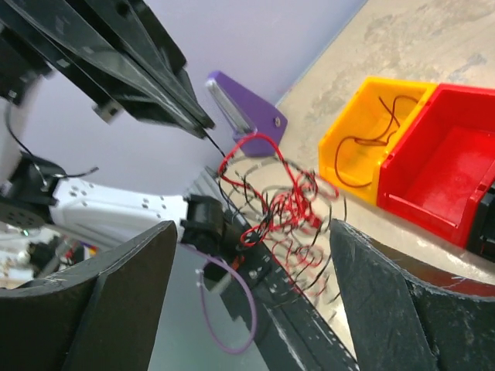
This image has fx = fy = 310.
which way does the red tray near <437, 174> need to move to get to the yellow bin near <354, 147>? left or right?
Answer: left
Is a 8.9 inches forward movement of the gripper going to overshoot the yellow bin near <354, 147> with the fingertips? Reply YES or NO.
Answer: NO
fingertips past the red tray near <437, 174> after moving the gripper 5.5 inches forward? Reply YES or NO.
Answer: NO
